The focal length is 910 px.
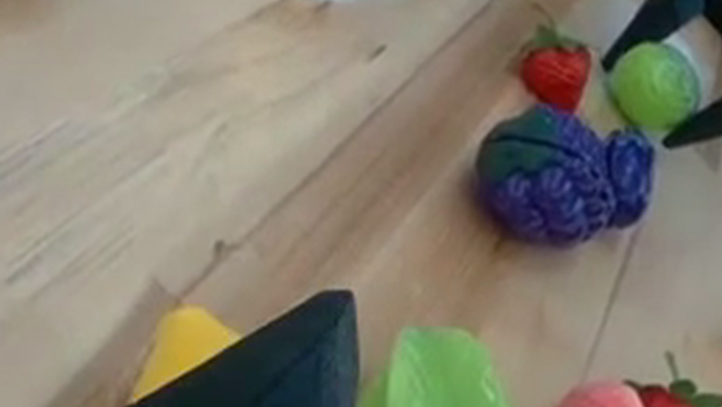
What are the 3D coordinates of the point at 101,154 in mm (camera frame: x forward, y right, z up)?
(250, -67, 13)

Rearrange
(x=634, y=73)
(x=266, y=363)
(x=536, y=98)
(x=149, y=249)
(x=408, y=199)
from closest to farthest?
1. (x=266, y=363)
2. (x=149, y=249)
3. (x=408, y=199)
4. (x=536, y=98)
5. (x=634, y=73)

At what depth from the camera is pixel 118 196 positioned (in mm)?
246

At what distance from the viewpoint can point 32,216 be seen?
0.23 meters

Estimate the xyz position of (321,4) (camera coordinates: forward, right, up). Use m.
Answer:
(0.351, -0.014, 0.077)

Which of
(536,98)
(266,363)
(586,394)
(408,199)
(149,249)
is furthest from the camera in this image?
(536,98)

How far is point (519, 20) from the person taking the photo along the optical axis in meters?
0.45

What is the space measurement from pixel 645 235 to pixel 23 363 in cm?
29.7

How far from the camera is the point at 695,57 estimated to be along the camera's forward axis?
63.9 cm

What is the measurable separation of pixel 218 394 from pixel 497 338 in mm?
236

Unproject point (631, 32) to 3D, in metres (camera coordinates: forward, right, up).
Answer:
(0.476, 0.148, 0.094)

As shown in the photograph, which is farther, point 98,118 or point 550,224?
point 550,224

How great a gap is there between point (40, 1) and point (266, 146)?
7.5 cm

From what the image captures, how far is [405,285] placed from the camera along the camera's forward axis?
293 millimetres

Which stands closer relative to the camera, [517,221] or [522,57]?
[517,221]

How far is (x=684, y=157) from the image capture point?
0.51 meters

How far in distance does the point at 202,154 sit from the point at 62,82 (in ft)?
0.14

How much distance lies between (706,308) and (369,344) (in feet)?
0.73

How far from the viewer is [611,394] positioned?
291 mm

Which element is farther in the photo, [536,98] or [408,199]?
[536,98]

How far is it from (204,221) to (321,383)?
17.1 cm

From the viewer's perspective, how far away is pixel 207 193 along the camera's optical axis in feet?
0.87

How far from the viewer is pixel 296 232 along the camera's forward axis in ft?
0.91
